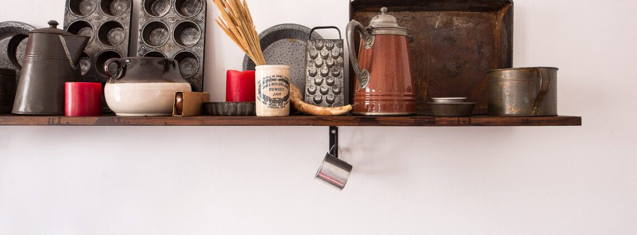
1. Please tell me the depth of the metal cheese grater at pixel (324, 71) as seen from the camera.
about 44.6 in
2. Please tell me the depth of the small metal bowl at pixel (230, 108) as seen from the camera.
about 42.0 in
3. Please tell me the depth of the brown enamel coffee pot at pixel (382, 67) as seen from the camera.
about 42.2 in
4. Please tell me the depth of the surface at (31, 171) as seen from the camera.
about 52.7 in
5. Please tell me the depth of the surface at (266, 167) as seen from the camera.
about 51.8 in
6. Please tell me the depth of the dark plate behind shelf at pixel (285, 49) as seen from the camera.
about 49.3 in
